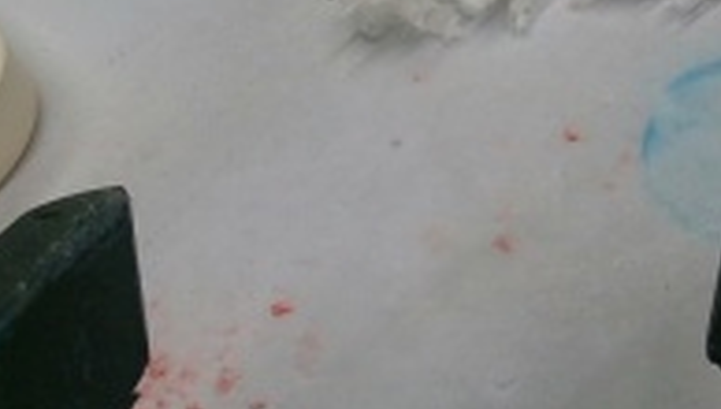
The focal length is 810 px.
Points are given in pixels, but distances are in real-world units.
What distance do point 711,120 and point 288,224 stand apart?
89mm

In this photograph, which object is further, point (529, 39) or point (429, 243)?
point (529, 39)

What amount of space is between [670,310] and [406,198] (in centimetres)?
5.8

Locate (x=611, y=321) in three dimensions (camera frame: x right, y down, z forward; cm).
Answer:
(4.4, 2.1, 13.9)

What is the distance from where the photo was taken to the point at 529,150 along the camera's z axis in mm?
168

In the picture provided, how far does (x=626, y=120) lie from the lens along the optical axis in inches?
6.54

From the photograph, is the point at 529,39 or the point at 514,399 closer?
the point at 514,399

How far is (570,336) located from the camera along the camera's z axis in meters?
0.139

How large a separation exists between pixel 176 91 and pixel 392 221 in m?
0.079

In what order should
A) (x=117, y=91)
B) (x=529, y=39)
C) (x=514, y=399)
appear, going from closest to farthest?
(x=514, y=399) → (x=529, y=39) → (x=117, y=91)

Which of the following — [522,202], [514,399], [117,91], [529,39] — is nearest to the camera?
[514,399]

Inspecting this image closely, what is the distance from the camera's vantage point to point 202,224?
18.2 centimetres

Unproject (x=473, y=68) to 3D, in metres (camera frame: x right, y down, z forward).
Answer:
(0.026, -0.031, 0.188)

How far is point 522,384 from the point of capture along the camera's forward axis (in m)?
0.136

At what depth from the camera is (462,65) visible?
0.623ft

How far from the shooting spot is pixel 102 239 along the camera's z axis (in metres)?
0.097

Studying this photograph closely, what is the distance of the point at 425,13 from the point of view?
195mm

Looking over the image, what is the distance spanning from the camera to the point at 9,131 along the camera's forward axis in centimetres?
20.7

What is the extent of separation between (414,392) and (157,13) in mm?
148

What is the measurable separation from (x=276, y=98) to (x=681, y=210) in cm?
9.9

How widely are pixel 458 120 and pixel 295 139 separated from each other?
38 mm

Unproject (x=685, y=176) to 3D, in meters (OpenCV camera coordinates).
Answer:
(0.062, -0.005, 0.153)

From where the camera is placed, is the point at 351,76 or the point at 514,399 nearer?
the point at 514,399
